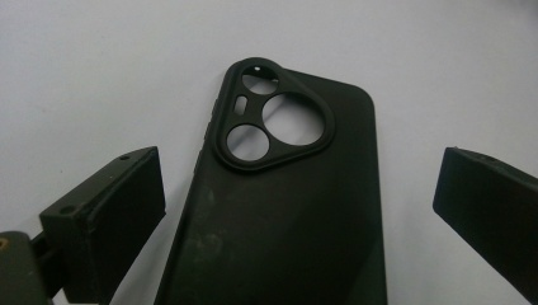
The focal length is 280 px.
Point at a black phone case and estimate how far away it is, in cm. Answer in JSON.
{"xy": [279, 239], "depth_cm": 9.9}
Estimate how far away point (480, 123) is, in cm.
16.4
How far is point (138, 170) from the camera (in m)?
0.074
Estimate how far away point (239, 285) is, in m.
0.090
